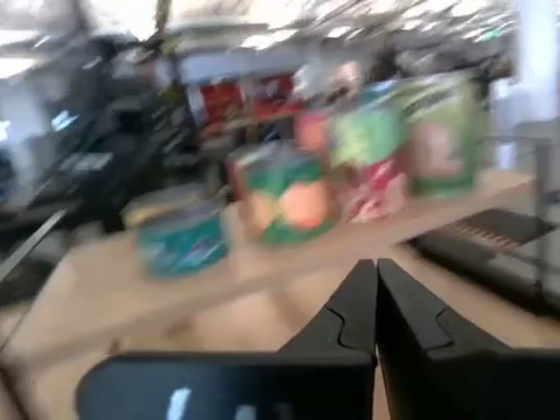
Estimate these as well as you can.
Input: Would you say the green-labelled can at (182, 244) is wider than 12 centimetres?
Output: No
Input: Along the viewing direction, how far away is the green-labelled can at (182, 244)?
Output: About 26.6 centimetres
